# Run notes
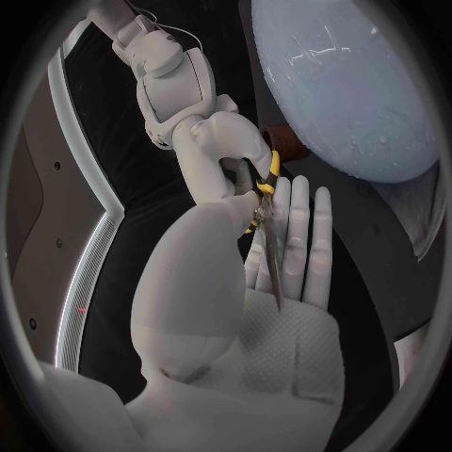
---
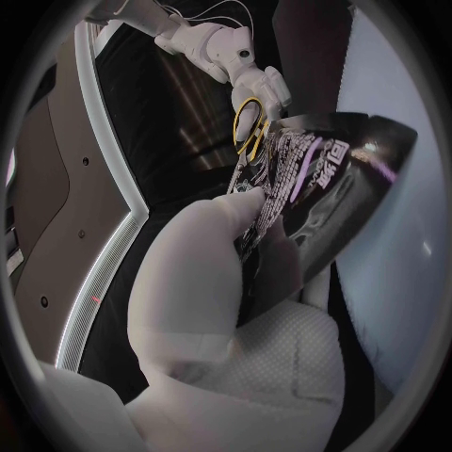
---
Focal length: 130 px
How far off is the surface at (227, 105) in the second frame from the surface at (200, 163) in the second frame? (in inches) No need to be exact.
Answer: 18 inches.
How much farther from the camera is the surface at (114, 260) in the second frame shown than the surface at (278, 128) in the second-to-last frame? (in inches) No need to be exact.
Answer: 25 inches.
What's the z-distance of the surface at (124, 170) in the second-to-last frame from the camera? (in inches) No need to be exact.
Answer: 39 inches.
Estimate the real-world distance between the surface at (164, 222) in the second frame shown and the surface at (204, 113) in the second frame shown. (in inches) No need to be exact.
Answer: 35 inches.
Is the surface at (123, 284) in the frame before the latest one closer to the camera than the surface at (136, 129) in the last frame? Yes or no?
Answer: Yes.
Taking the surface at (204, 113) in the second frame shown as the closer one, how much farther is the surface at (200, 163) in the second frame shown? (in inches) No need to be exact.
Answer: 9 inches.
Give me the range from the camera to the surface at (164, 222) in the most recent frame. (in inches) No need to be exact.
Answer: 48 inches.
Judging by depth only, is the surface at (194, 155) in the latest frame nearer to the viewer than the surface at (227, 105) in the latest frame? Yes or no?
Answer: No.
